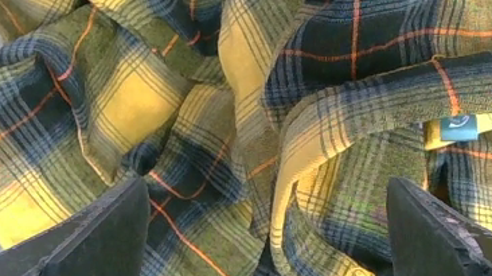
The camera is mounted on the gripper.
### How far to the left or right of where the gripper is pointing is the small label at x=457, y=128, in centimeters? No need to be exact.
8 cm to the right

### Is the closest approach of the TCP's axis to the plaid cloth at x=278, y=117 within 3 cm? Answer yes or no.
no

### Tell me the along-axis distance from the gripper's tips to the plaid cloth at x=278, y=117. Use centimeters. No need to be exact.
6 cm

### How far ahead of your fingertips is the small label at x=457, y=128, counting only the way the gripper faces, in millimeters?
55 mm

